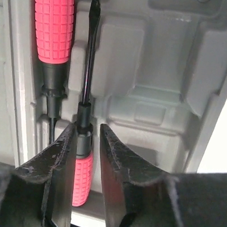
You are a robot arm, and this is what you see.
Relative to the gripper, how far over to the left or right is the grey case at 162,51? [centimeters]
right: 4.4 cm

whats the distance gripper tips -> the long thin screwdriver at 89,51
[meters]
0.050 m

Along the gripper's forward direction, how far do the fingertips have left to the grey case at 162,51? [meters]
0.023 m

